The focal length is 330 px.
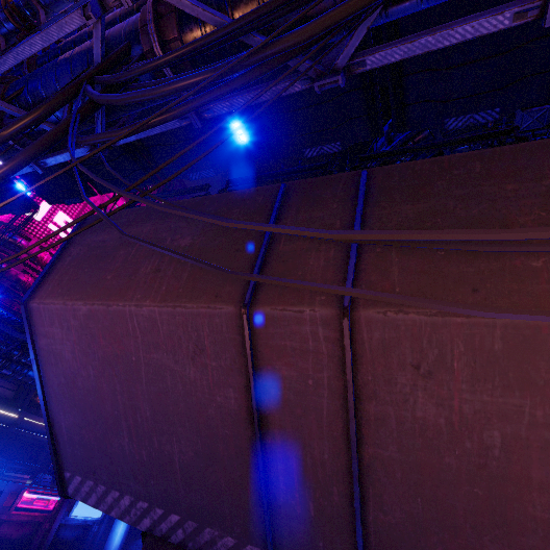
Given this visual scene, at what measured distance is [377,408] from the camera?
4247 millimetres

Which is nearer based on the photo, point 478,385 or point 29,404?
point 478,385

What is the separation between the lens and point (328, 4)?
4415mm

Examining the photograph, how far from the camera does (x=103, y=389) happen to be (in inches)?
256

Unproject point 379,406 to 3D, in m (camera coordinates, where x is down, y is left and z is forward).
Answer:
(1.65, -1.29, 4.23)

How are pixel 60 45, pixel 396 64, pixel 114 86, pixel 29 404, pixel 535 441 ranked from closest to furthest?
pixel 535 441 < pixel 114 86 < pixel 60 45 < pixel 396 64 < pixel 29 404

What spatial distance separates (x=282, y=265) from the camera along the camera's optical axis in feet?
16.6

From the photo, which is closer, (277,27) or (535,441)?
(535,441)

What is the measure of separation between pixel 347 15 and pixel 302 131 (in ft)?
29.2

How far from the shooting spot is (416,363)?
3971 millimetres

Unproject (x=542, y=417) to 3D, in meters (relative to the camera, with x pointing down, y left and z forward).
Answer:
(1.45, -2.70, 3.56)

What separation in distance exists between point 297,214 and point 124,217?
457 centimetres

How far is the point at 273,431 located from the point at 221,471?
1425mm

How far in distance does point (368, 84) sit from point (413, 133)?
4.40m

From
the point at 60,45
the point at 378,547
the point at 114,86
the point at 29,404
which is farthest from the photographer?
the point at 29,404

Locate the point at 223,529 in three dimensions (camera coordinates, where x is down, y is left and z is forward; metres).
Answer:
(4.46, 0.92, 5.73)

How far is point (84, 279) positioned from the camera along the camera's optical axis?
22.4ft

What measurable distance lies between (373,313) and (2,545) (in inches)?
1301

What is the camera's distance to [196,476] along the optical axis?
5798 mm

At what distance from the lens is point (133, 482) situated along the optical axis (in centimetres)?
659

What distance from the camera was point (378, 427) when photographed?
4.28m

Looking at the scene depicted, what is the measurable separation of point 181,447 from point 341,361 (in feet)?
11.6

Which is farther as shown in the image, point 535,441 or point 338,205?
point 338,205
